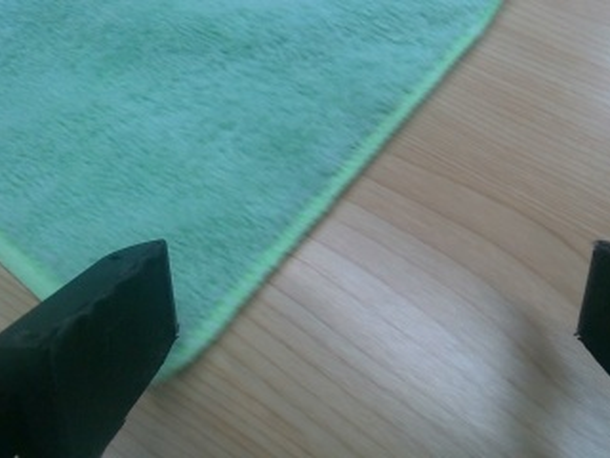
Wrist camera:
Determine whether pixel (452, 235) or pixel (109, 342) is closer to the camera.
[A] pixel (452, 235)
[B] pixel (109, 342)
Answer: B
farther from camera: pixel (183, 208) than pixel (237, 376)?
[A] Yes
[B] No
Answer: A
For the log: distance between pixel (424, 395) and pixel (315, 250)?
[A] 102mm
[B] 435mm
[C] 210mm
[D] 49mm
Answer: D
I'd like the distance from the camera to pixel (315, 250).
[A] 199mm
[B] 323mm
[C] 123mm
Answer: C
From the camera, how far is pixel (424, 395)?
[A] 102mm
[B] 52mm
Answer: A
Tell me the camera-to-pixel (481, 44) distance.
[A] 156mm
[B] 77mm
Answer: A
